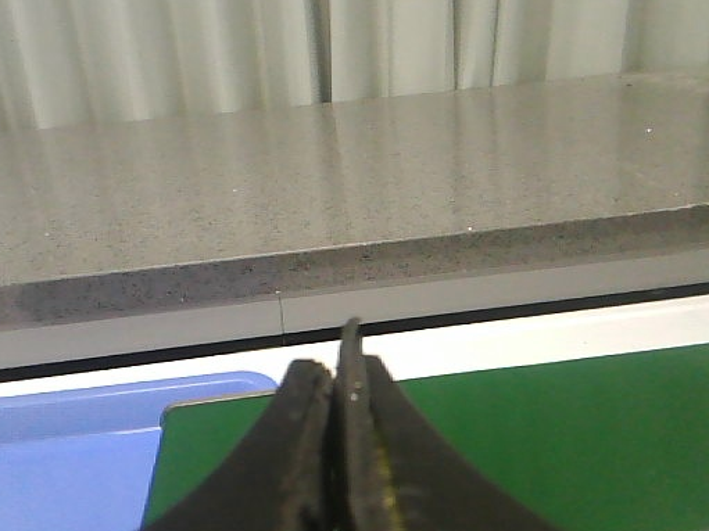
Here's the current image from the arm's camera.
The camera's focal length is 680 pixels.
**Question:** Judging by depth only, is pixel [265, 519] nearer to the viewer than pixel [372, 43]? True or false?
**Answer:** True

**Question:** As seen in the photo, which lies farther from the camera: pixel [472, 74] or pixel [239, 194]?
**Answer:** pixel [472, 74]

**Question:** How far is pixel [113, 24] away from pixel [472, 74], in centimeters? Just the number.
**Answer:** 61.6

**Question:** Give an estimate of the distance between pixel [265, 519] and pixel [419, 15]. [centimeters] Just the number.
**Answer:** 118.4

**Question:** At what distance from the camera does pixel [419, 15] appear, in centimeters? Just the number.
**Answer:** 115.5

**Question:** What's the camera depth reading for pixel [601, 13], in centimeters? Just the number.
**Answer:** 120.3

